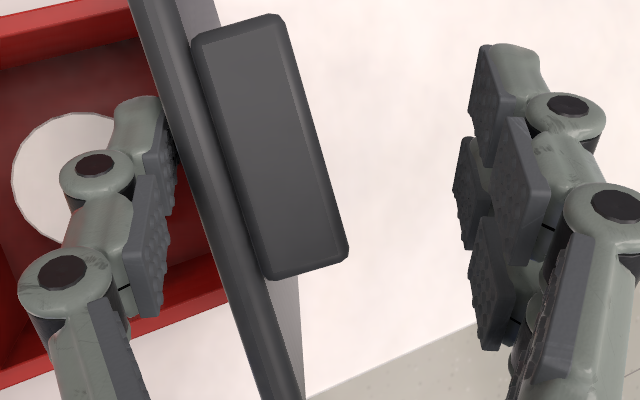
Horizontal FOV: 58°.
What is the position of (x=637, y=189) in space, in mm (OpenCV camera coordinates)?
(244, -8, 444)

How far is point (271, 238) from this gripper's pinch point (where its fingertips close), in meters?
0.03

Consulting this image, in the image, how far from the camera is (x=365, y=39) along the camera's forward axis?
1.185 feet

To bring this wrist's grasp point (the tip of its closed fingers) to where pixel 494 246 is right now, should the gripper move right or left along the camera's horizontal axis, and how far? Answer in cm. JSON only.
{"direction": "right", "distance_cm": 3.6}

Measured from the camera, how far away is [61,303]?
92 millimetres

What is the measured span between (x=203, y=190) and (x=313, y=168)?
0.084 ft

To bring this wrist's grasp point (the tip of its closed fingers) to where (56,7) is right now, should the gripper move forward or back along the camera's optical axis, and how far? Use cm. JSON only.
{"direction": "forward", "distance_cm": 8.1}

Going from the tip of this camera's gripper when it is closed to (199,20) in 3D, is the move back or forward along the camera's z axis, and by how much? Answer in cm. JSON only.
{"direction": "forward", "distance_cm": 1.9}

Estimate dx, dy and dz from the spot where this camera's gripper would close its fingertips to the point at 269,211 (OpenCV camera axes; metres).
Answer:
(-0.012, 0.018, -0.012)

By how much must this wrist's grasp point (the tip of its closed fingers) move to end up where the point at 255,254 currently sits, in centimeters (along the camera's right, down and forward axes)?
(-1.6, 2.8, -0.6)

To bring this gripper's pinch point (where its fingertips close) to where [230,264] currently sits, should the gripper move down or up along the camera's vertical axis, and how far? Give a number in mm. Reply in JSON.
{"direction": "down", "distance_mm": 30}

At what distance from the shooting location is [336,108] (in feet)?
1.18

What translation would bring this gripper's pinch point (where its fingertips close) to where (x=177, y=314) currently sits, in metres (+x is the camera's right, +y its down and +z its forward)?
(-0.063, 0.066, 0.108)

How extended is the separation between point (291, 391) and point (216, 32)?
0.09 meters

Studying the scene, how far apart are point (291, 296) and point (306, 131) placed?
83 mm

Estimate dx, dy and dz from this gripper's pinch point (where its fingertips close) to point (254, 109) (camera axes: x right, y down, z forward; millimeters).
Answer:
(-15, -5, -16)

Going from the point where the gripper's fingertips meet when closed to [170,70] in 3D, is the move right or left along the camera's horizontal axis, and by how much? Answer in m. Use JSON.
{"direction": "left", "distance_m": 0.033}

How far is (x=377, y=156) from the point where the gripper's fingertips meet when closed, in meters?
0.23

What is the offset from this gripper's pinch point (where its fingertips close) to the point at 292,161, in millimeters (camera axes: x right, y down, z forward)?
(-7, 7, -14)

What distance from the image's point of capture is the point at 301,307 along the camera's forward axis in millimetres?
366
